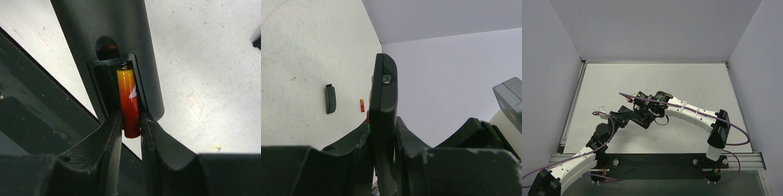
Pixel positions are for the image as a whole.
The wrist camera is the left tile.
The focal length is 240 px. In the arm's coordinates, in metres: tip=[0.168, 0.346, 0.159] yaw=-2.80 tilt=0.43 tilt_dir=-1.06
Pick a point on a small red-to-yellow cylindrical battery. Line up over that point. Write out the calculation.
Small red-to-yellow cylindrical battery: at (128, 93)
Where the gripper would land: (130, 115)
Error right in the picture ≈ -0.001 m
Error up in the picture ≈ 0.018 m
Picture right, in the arm's axes = (cos(yaw), sin(yaw)) = (cos(-2.80), sin(-2.80)) = (-0.942, -0.335)
Picture up, in the arm's axes = (-sin(yaw), cos(yaw)) = (0.335, -0.942)
Move = error right × picture right + error up × picture up = -0.001 × (-0.942, -0.335) + 0.018 × (0.335, -0.942) = (0.007, -0.017) m
New position = tip + move = (0.168, 0.346) + (0.007, -0.017) = (0.175, 0.329) m
Distance to move = √(0.007² + (-0.017)²) = 0.018 m
Already lined up (within 0.02 m)? 0.018 < 0.02, so yes
